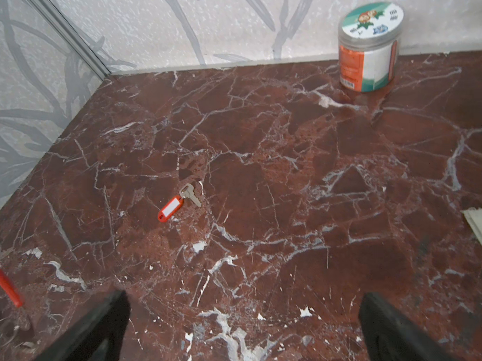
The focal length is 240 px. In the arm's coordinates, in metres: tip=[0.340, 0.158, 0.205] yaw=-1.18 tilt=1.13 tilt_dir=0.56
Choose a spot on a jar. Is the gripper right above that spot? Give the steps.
Jar: pixel (370, 50)
Spot straight below the gripper: (302, 332)
Gap right in the image: about 0.149 m
Gap up in the image: about 0.293 m
Image right, in the arm's axes = (cos(yaw), sin(yaw)) = (cos(-1.18), sin(-1.18)) = (0.381, -0.925)
Image up, in the arm's axes = (-sin(yaw), cos(yaw)) = (0.925, 0.381)
Move = gap right * image right + gap up * image up = 0.149 * (0.381, -0.925) + 0.293 * (0.925, 0.381) = (0.328, -0.026) m
Goal = tip + move = (0.340, 0.158) + (0.328, -0.026) = (0.668, 0.132) m
Length of the move = sqrt(0.328^2 + (-0.026)^2) = 0.329 m
Lined up (within 0.02 m)? 0.329 >= 0.02, so no
